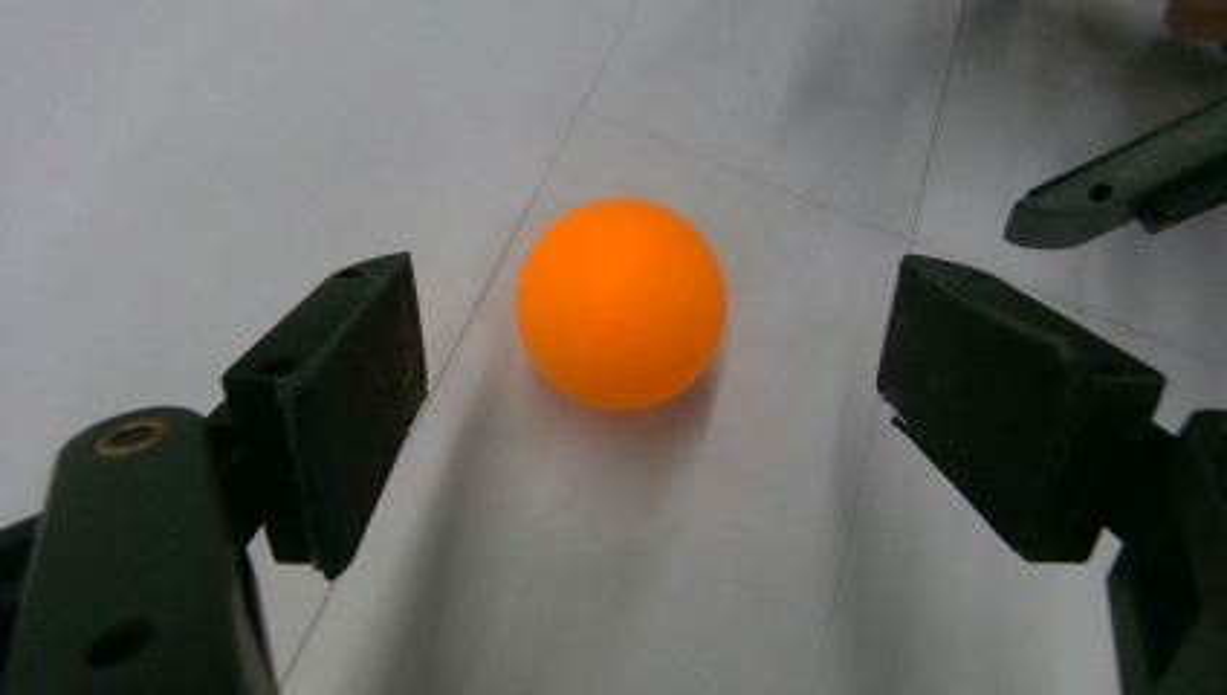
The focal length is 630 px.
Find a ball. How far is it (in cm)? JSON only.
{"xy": [623, 305], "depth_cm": 10.4}
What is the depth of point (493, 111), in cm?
16.0
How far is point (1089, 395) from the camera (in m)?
0.069
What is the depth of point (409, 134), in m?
0.154
